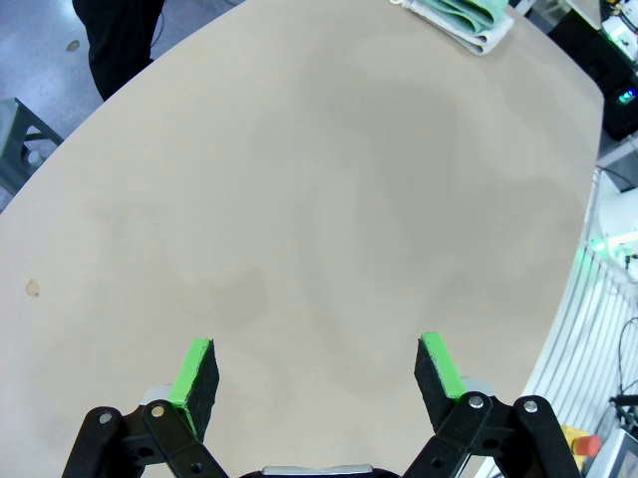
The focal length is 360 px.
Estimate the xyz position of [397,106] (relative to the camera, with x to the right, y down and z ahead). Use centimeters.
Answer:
(9.9, -17.2, 41.9)

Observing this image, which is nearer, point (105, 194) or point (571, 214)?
point (105, 194)

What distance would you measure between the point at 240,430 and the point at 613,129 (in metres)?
2.682

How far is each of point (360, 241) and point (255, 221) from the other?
0.346ft

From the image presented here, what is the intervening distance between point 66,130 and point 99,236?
1.226m

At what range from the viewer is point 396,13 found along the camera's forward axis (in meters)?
0.477

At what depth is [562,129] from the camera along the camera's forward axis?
19.36 inches

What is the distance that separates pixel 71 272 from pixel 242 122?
0.237 meters

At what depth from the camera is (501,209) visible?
411 mm

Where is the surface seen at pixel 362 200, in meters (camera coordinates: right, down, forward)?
(0.047, -0.046, 0.374)

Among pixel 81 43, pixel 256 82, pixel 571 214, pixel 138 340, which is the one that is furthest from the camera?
pixel 81 43

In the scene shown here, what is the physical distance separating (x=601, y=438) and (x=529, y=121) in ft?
2.083

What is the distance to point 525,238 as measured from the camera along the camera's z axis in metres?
0.408

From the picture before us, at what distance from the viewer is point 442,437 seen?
79 millimetres

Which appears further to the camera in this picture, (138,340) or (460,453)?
(138,340)

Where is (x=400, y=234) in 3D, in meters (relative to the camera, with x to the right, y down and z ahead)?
(0.086, -0.011, 0.372)

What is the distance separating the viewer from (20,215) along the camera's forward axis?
295mm

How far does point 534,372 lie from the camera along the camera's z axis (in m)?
0.509

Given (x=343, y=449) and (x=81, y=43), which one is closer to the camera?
(x=343, y=449)

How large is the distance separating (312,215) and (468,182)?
0.656ft

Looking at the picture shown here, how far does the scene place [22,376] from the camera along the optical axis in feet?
0.836

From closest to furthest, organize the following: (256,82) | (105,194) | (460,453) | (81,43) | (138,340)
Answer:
(460,453) < (138,340) < (105,194) < (256,82) < (81,43)

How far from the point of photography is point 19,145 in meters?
0.790
